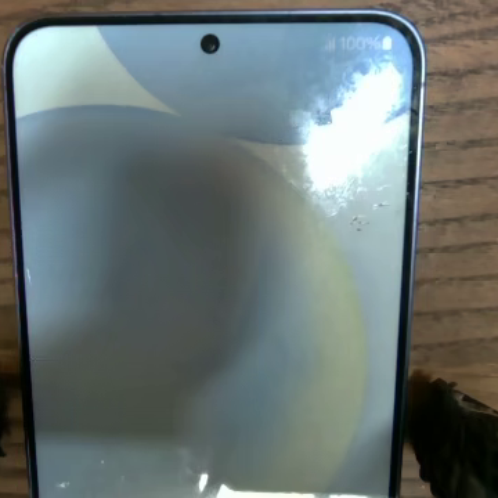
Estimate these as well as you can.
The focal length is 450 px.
the phone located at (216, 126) observed depth = 8 cm
Wrist camera up/down from the gripper axis toward the phone = up
